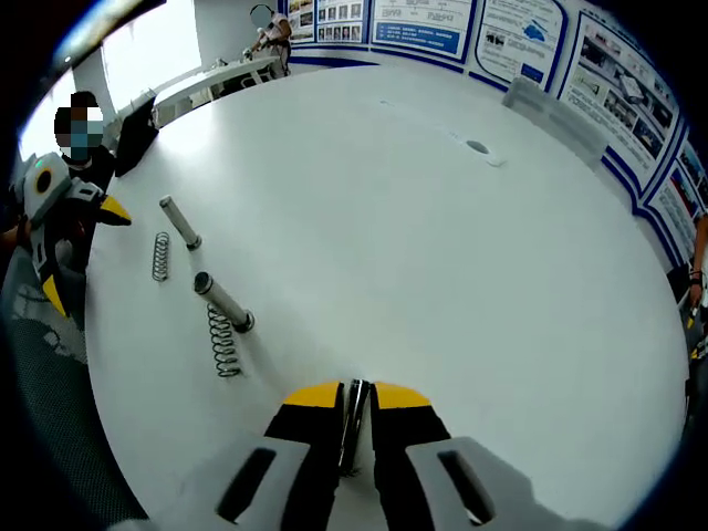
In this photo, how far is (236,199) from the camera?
207 millimetres

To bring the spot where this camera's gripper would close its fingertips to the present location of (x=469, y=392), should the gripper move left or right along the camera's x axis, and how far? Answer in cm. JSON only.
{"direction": "right", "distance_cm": 6.8}

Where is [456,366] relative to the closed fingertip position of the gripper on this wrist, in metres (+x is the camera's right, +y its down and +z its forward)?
(0.060, -0.001, 0.009)

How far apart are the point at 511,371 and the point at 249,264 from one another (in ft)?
0.697

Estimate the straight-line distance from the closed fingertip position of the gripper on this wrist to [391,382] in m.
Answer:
0.017

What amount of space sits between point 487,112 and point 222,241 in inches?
26.07

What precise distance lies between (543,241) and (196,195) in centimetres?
39.9

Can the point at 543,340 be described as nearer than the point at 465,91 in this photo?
Yes

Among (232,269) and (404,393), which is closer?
(404,393)

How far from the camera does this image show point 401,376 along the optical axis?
13.2 cm

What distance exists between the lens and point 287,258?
0.566 ft

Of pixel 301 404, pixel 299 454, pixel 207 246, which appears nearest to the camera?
pixel 299 454

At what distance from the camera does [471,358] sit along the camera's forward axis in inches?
5.42

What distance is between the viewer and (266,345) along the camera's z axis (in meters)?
0.138

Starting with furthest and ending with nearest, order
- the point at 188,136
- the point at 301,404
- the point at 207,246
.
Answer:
1. the point at 188,136
2. the point at 207,246
3. the point at 301,404

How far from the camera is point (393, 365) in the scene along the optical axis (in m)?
0.135

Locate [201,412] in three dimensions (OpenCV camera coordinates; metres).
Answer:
(-0.103, 0.091, 0.109)

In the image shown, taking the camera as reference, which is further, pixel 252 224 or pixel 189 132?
pixel 189 132

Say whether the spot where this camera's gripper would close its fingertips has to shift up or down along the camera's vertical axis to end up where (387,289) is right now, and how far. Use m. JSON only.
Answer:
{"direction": "up", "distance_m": 0.051}

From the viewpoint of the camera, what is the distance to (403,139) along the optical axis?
281mm

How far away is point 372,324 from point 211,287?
99 mm

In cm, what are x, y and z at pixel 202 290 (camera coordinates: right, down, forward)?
(-7.4, 0.8, 9.3)

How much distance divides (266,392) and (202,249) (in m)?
0.135

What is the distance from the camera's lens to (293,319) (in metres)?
0.148

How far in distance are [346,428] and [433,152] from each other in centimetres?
31.2

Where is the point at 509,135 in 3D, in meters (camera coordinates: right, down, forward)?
(0.329, -0.301, 0.364)

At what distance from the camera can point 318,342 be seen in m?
0.141
